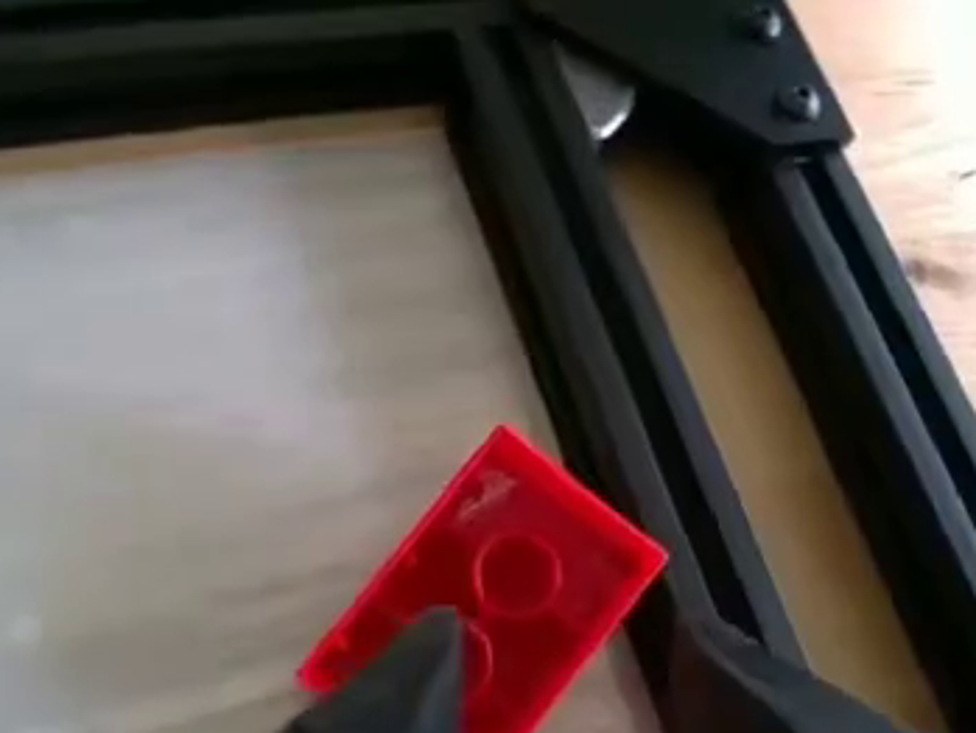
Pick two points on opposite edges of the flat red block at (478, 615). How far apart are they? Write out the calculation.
Physical span ≈ 3.1 cm
Edges: (397, 549), (566, 687)
Span in the image = sqrt((566 - 397)^2 + (687 - 549)^2) = 218 px
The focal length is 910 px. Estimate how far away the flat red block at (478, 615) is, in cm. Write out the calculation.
Distance = focal length * physical span / span in the image = 910 * 3.1 / 218 = 12.9 cm
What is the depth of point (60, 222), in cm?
16.9
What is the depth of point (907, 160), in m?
0.22
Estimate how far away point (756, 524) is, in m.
0.18
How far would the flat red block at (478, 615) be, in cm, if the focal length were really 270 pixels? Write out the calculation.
Distance = focal length * physical span / span in the image = 270 * 3.1 / 218 = 3.8 cm
